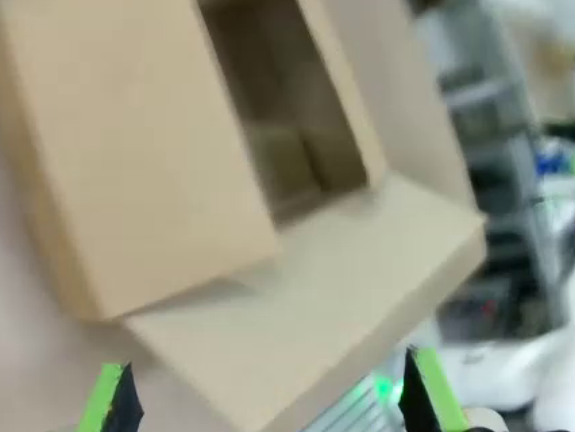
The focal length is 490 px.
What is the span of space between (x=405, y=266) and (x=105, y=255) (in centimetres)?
22.6

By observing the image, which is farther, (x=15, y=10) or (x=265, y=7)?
(x=265, y=7)

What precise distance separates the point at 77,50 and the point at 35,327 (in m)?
0.222

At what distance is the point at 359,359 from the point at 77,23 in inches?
20.02

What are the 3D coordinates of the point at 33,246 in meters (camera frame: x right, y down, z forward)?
(-0.208, 0.025, 0.364)

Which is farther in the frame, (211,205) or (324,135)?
(324,135)

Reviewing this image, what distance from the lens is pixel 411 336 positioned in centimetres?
89.9

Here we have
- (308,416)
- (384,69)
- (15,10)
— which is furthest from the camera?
(384,69)

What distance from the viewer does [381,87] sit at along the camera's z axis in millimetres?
756

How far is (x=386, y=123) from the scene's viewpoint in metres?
0.744

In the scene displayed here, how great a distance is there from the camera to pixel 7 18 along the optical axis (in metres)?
0.279

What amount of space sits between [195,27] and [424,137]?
1.915 feet

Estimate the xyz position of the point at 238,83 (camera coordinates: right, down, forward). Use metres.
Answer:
(-0.055, -0.153, 0.547)

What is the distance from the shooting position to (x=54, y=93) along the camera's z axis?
289mm

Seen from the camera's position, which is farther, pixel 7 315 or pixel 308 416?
pixel 308 416

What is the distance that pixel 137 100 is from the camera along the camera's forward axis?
0.305 meters

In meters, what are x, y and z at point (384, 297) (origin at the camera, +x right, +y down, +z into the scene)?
(0.070, 0.058, 0.346)

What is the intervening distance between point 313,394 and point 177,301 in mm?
287

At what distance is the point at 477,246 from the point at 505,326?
226.5 centimetres

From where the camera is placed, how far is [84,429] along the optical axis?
0.101 meters

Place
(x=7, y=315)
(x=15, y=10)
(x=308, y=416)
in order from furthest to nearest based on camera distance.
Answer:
(x=308, y=416) > (x=7, y=315) > (x=15, y=10)

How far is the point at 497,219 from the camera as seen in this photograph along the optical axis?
1.709 m

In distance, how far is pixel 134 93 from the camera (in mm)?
304
